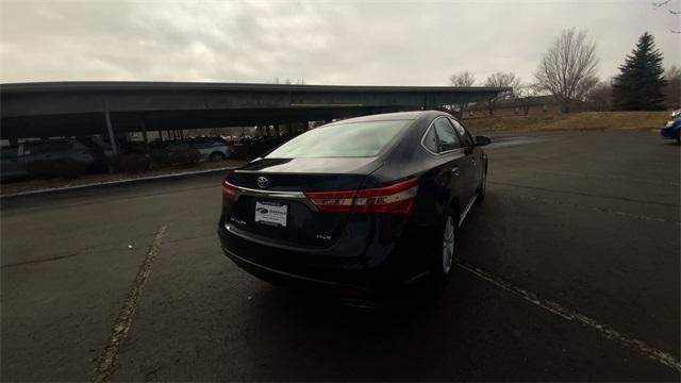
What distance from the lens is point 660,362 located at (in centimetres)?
203

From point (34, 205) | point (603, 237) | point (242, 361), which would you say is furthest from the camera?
point (34, 205)

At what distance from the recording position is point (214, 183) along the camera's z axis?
10633mm

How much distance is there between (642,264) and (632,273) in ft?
1.02

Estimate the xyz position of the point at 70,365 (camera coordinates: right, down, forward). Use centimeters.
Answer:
(-186, 120, 232)

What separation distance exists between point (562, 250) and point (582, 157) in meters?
9.37

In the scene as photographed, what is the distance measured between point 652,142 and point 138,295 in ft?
65.6

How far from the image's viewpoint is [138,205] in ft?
25.6

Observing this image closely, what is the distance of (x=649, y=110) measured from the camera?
38.2 meters

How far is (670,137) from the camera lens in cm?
1332

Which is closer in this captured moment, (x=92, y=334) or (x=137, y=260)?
(x=92, y=334)

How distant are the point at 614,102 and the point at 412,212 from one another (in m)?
53.3

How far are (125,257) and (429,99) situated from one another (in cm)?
2979

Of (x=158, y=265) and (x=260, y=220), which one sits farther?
(x=158, y=265)

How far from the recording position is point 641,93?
39.1 metres

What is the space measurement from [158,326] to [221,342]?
66 cm

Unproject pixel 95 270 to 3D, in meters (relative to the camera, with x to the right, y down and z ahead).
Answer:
(-2.90, 0.94, 3.97)

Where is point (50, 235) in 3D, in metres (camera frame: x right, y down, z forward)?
(-4.92, 0.75, 5.70)

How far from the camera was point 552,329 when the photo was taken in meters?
2.38

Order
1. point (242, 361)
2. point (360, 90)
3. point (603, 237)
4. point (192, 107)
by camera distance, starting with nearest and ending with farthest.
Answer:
1. point (242, 361)
2. point (603, 237)
3. point (192, 107)
4. point (360, 90)

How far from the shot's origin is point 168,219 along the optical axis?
6.19m

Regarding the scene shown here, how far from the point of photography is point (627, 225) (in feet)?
14.3

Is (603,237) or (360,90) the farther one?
(360,90)
